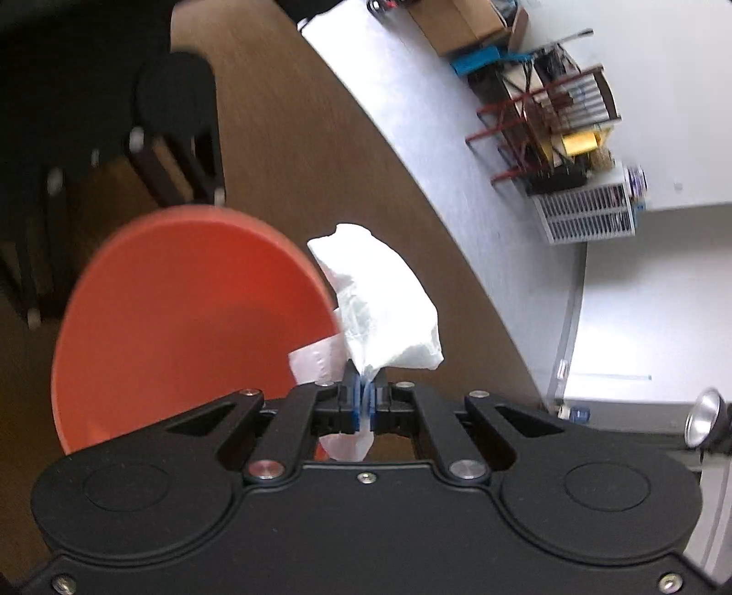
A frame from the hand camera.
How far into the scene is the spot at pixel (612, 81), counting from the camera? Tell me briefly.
177.1 cm.
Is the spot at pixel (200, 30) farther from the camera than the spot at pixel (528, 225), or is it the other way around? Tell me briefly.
The spot at pixel (528, 225) is farther.
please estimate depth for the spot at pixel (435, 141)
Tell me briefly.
It's about 175.3 cm away.
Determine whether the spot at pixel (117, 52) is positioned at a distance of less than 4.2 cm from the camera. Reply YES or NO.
NO
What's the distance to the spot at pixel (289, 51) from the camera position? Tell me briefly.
Its depth is about 22.0 cm.
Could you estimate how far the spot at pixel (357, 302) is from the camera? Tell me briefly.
About 12.9 cm from the camera.
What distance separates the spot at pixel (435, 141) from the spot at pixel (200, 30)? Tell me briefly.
Around 177.7 cm.
